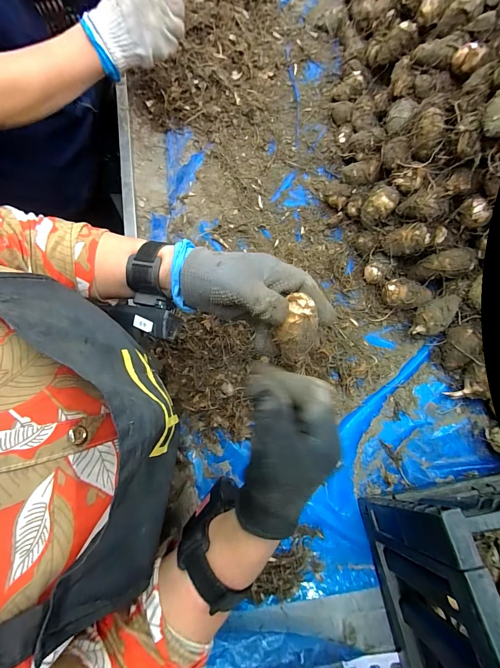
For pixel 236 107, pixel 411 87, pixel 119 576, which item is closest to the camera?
pixel 119 576

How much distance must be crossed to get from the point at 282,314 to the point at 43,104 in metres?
0.44

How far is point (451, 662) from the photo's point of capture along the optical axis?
10.60 inches

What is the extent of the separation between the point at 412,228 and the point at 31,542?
1.677 ft

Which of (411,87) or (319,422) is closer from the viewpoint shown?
(319,422)

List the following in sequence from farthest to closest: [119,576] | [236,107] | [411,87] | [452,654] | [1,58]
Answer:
1. [236,107]
2. [411,87]
3. [1,58]
4. [452,654]
5. [119,576]

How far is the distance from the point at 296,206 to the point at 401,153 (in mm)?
170

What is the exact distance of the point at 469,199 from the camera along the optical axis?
407 millimetres

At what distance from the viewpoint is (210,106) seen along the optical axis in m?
0.59

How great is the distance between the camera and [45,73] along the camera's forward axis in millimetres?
393

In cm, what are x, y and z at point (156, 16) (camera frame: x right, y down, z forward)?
(-12.2, -41.4, 40.8)

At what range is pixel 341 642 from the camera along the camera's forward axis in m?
0.37

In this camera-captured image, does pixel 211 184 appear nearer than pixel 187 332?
No

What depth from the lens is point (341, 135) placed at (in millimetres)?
554

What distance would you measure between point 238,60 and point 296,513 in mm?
772

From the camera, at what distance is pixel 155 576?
0.27 m

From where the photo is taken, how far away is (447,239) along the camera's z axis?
43.9 cm

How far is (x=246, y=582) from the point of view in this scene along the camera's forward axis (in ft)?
0.80

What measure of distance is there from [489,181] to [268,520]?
0.45m

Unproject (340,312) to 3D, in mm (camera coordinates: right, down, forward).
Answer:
(138, -33, 479)

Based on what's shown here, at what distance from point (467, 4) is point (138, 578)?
2.515 feet

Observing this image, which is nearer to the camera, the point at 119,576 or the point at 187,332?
the point at 119,576

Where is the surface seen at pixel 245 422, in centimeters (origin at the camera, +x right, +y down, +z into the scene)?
(-0.7, 12.1, 42.6)
